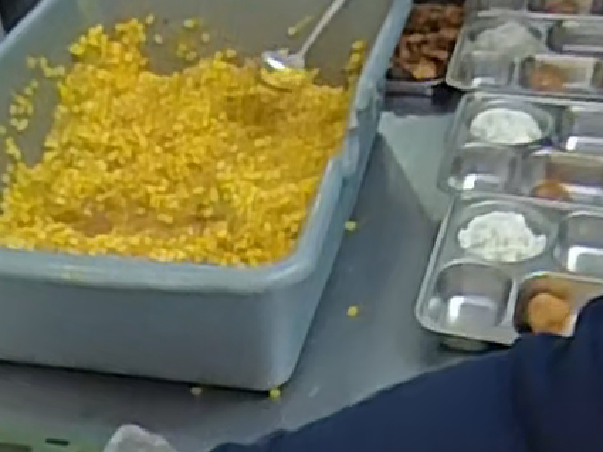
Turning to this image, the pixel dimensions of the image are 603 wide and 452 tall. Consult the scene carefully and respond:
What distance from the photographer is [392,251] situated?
110.4 cm

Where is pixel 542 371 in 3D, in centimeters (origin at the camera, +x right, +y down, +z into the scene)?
(9.8, 5.9, 41.5)

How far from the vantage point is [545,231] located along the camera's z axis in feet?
3.425

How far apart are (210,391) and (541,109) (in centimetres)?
54.6

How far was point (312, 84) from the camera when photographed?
4.206 ft

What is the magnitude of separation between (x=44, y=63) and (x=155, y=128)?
15.0cm

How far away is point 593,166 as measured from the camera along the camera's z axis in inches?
45.23

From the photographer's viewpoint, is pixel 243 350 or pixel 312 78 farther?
pixel 312 78

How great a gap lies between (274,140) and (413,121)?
199 mm

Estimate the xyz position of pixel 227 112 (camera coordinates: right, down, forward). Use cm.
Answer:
(-8.9, -13.6, 125.1)

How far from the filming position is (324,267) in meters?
0.864

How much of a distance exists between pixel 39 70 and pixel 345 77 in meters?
0.369

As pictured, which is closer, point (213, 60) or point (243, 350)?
point (243, 350)

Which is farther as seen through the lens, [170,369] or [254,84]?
[254,84]

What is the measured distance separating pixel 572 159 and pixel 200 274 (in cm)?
52.4

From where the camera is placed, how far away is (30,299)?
0.860m

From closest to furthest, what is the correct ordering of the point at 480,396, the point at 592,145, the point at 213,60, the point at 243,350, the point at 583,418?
the point at 583,418
the point at 480,396
the point at 243,350
the point at 592,145
the point at 213,60

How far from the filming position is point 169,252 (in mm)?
1074

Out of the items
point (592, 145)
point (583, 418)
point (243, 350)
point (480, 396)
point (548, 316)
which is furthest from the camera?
point (592, 145)

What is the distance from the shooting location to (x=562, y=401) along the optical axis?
39.4 cm

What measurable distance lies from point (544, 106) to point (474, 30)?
9.51 inches

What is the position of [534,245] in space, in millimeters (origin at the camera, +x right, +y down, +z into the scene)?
(233, 20, 1035)

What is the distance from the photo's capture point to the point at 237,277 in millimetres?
806
